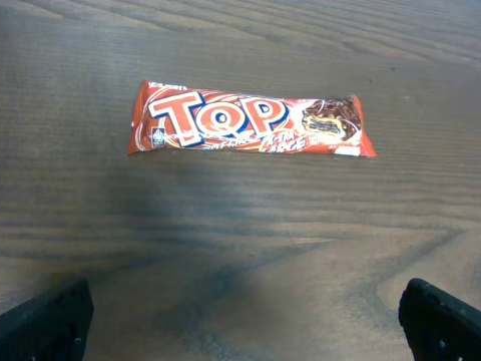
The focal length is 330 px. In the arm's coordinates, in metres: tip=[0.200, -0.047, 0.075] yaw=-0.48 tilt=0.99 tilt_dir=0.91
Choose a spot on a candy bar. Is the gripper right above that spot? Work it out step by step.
Candy bar: at (186, 118)
Spot straight below the gripper: (197, 324)
Offset right in the image ≈ -0.018 m
Offset up in the image ≈ 0.119 m
Image right, in the arm's axes = (cos(yaw), sin(yaw)) = (cos(-0.48), sin(-0.48)) = (0.887, -0.462)
Image up, in the arm's axes = (-sin(yaw), cos(yaw)) = (0.462, 0.887)
Move = offset right × image right + offset up × image up = -0.018 × (0.887, -0.462) + 0.119 × (0.462, 0.887) = (0.039, 0.114) m
Goal = tip + move = (0.200, -0.047) + (0.039, 0.114) = (0.239, 0.067) m
Length of the move = √(0.039² + 0.114²) = 0.120 m
Lined up (within 0.02 m)? 0.120 ≥ 0.02, so no
